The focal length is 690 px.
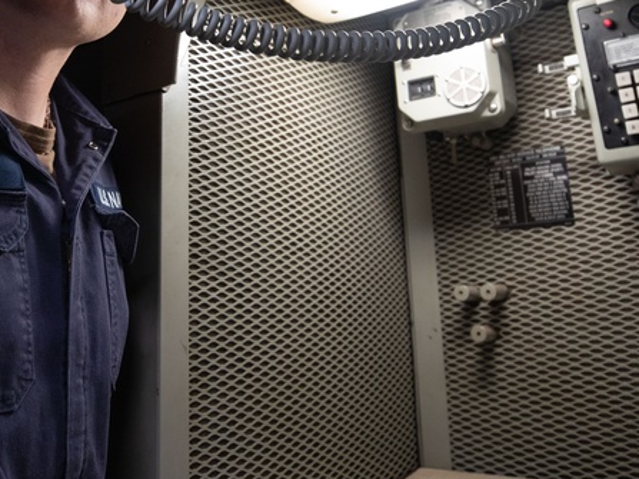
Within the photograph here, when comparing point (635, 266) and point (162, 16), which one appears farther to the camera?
point (635, 266)

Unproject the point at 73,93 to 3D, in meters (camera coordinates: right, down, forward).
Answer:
(-0.40, -0.24, 1.06)

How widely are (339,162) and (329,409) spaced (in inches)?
19.9

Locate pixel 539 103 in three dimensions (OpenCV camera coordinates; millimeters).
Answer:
(482, -314, 1669)

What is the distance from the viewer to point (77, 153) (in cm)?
100

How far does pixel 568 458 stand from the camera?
1.61 meters

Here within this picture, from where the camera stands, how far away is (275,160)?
1.29 metres

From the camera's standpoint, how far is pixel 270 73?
1301mm

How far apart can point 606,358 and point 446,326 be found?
1.04ft

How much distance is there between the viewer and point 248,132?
4.04 ft

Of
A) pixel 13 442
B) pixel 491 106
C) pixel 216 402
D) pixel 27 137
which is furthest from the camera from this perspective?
pixel 491 106

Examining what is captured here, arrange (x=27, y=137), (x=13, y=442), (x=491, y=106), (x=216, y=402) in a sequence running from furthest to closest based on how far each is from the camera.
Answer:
1. (x=491, y=106)
2. (x=216, y=402)
3. (x=27, y=137)
4. (x=13, y=442)

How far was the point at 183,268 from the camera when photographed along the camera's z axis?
41.9 inches

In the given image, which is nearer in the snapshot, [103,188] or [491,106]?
[103,188]

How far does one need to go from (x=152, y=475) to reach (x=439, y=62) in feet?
3.44

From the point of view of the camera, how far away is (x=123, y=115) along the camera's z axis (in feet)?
3.60

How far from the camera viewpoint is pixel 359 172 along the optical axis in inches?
62.7

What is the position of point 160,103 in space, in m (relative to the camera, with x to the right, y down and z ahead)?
(-0.25, -0.22, 1.06)

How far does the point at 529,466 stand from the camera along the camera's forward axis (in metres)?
1.64

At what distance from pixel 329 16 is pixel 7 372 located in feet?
3.20

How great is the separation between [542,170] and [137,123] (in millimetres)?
971

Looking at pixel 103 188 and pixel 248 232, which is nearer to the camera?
pixel 103 188

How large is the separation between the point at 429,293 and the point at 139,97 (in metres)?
0.92
